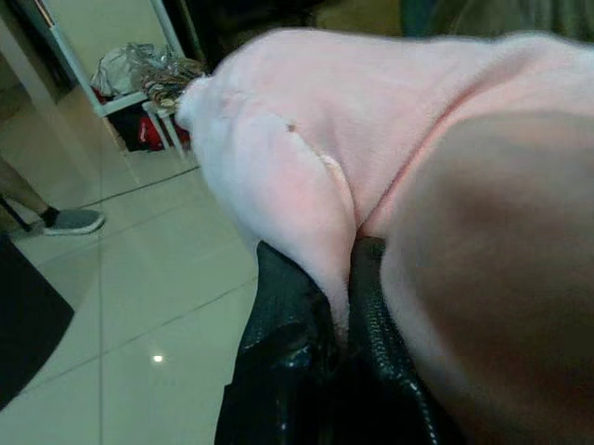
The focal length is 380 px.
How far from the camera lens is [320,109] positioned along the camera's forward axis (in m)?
0.101

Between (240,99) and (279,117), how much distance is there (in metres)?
0.023

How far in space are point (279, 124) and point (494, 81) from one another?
0.054m

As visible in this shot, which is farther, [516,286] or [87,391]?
[87,391]

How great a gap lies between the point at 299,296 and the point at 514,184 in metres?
0.049

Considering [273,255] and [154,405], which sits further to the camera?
[154,405]

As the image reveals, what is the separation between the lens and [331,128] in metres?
0.098

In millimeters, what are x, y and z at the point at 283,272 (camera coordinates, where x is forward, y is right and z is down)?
(71, -3, 10)

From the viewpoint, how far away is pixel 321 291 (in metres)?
0.066

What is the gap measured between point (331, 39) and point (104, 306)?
46.39 inches

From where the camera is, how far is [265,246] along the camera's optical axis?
3.35 inches

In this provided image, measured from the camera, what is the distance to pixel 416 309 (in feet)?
0.216

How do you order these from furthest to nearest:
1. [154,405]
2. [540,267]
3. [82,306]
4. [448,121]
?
[82,306]
[154,405]
[448,121]
[540,267]

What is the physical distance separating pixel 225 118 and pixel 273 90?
0.018 m

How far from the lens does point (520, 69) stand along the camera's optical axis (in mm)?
91

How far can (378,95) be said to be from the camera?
0.098 m

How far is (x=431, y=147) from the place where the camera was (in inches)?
3.49

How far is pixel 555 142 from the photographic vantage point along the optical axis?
7.6 cm

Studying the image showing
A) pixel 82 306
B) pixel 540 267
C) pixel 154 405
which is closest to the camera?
pixel 540 267

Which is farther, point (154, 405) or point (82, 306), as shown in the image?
point (82, 306)

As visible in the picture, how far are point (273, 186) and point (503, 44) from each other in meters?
0.068

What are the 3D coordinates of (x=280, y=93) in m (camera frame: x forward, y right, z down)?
(0.111, -0.005, -0.038)

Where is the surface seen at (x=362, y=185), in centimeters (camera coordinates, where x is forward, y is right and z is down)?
(9.3, 1.6, -0.9)
